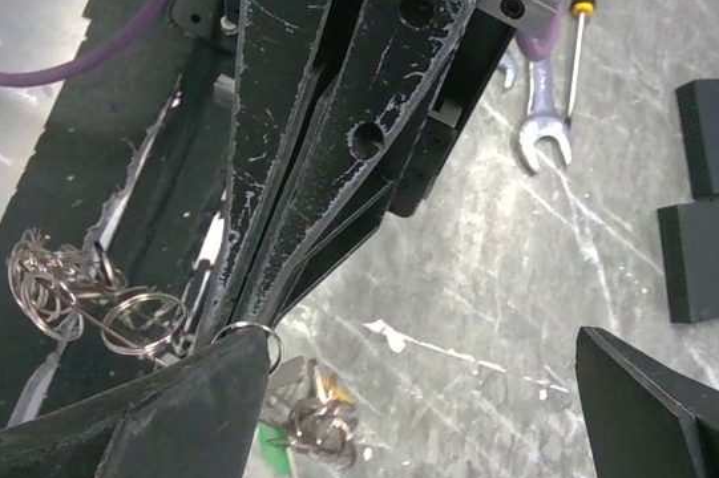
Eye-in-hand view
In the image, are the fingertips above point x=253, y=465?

Yes

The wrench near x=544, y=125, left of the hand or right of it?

Right

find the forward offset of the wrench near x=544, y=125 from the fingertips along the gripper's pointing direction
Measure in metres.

0.298 metres

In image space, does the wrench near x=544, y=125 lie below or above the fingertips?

Above

